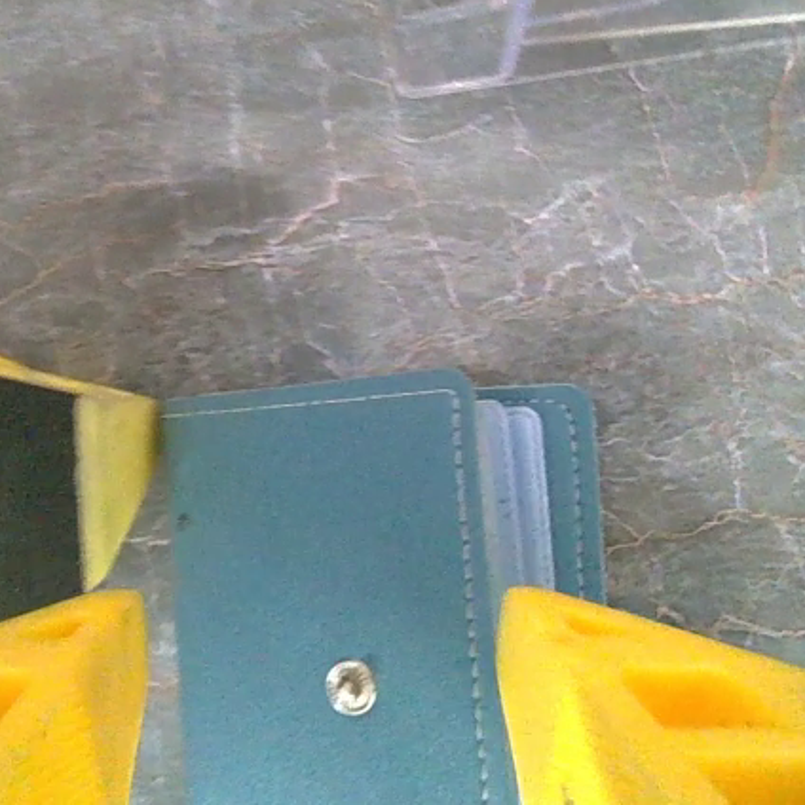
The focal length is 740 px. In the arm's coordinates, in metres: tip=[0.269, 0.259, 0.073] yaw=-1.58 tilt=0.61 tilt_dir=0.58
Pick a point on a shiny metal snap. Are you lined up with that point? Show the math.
Shiny metal snap: at (352, 686)
Going straight down, the gripper lands at: (426, 530)
Error right in the picture ~ -0.008 m
Error up in the picture ~ -0.022 m
Picture right, in the arm's axes = (cos(yaw), sin(yaw)) = (cos(-1.58), sin(-1.58)) = (-0.009, -1.000)
Picture up, in the arm's axes = (-sin(yaw), cos(yaw)) = (1.000, -0.009)
Move = error right * picture right + error up * picture up = -0.008 * (-0.009, -1.000) + (-0.022) * (1.000, -0.009) = (-0.022, 0.008) m
Target = tip + move = (0.269, 0.259) + (-0.022, 0.008) = (0.247, 0.267) m
Length of the move = sqrt((-0.022)**2 + 0.008**2) = 0.023 m
Lined up (within 0.02 m)? 0.023 >= 0.02, so no
